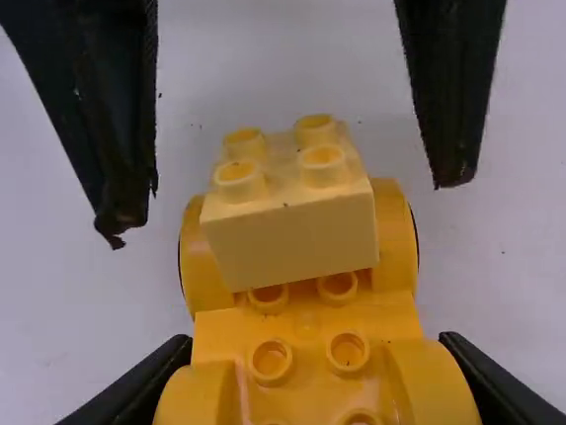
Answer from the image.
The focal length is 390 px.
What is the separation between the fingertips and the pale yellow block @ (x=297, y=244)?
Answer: 0.033 metres.
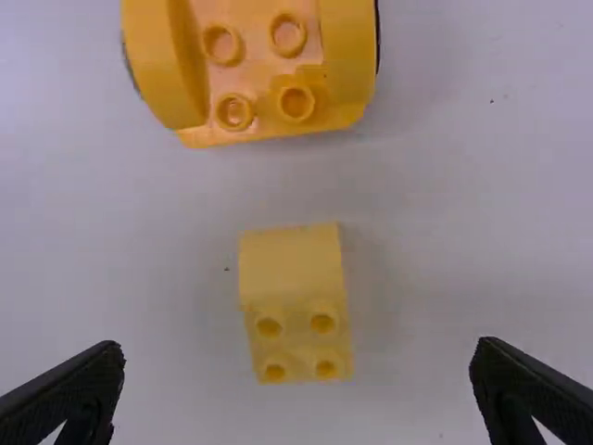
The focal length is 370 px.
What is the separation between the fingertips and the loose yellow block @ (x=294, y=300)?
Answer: 0.019 metres.
